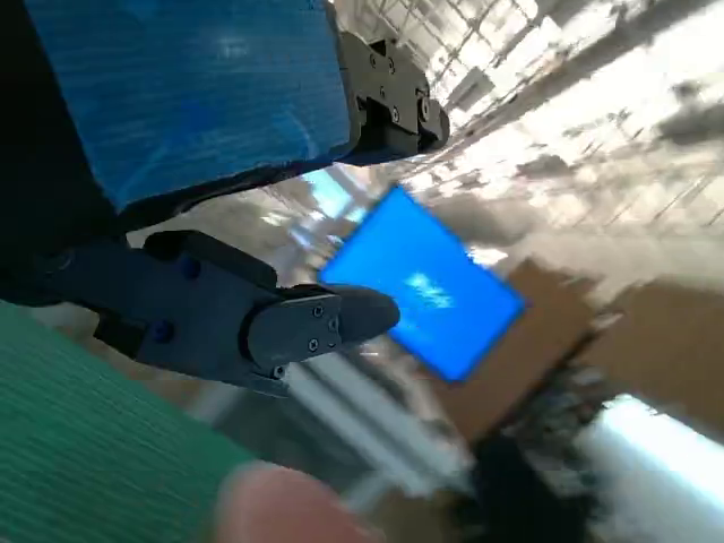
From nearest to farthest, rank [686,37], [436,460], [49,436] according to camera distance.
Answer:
[49,436] < [436,460] < [686,37]

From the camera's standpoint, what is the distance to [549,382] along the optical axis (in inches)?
126.33

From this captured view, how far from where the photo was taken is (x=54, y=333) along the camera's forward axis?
44.3 cm

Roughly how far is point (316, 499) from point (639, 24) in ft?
11.46

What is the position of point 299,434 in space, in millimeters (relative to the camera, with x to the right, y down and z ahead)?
(-193, 504, 1391)

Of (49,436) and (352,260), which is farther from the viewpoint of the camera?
(352,260)

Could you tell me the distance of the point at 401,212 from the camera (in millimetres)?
1358

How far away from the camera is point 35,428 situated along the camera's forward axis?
1.102ft

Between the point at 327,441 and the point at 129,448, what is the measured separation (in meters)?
1.06

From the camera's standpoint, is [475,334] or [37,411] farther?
[475,334]

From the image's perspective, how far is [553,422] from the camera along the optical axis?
3149 millimetres

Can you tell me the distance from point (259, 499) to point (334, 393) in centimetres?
84.5

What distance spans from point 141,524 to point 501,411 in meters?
3.18

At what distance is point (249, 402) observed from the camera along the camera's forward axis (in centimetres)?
138.3

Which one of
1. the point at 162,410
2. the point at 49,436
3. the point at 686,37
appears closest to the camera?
the point at 49,436

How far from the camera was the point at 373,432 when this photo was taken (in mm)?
1213

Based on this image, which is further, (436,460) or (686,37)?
(686,37)

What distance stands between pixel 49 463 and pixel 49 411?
5.3 cm

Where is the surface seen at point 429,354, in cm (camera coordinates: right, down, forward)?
(21.2, 24.8, 137.2)

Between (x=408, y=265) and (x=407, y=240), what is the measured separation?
0.08m

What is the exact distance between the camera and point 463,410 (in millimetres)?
3210

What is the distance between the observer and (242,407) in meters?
1.38

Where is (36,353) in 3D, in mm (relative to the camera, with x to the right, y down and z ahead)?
(-294, 72, 399)
